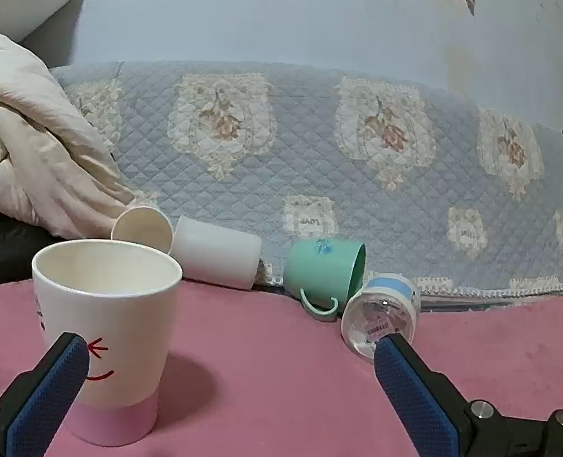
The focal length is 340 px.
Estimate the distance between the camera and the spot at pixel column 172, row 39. 0.63 m
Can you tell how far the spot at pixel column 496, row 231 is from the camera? 0.56 m
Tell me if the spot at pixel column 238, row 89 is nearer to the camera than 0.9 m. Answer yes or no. yes
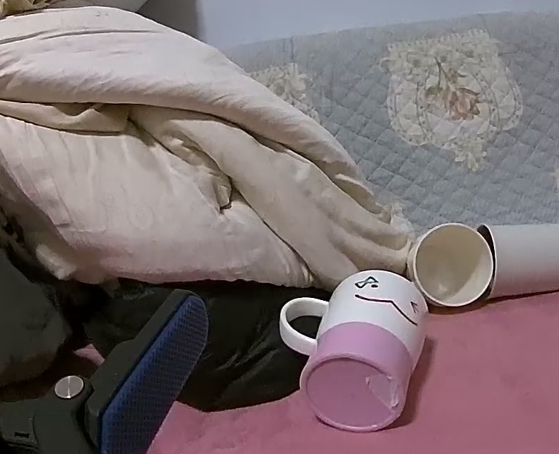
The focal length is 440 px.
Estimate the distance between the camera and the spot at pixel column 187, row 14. 0.72 m
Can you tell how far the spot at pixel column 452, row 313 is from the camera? 0.39 m
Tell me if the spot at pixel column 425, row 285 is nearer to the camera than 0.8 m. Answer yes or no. yes
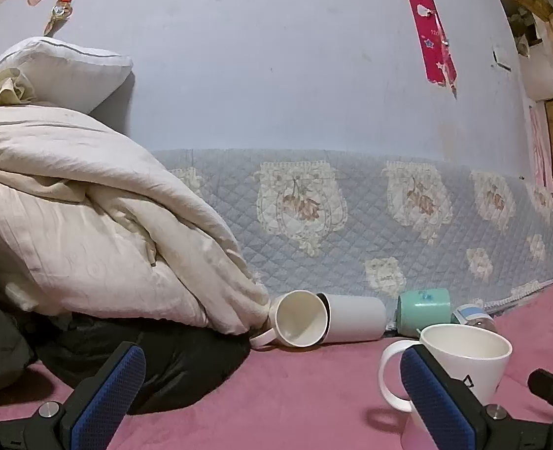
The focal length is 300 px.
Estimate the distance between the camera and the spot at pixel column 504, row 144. 0.82 m
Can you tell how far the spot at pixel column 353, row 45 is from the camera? 0.74 m
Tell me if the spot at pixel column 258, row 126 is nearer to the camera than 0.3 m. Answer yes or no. no
